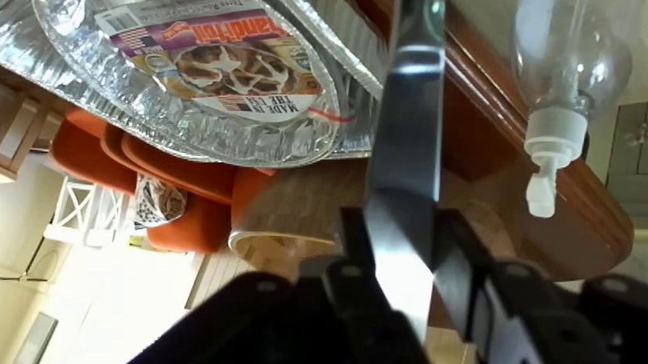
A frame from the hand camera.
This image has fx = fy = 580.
### How far does the knife @ (411, 96) sit from the surface at (198, 15) (mm)?
about 267 mm

### Say the depth of the knife @ (411, 96). Measure in mm.
about 168 mm

### If I'm looking through this camera, how far away is the surface at (5, 347) (mm)?
about 3683 mm

### Which of these two is further from the camera: the surface at (69, 88), the surface at (320, 299)?
the surface at (69, 88)

